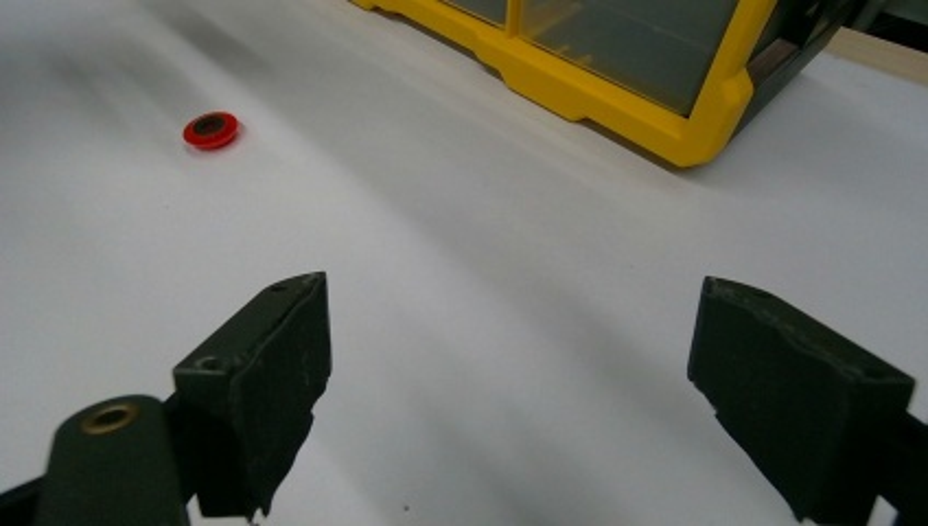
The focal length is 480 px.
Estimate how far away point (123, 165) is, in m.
0.258
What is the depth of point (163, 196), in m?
0.243
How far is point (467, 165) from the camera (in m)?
0.251
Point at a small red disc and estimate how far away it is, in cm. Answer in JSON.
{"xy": [211, 130], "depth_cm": 26.6}
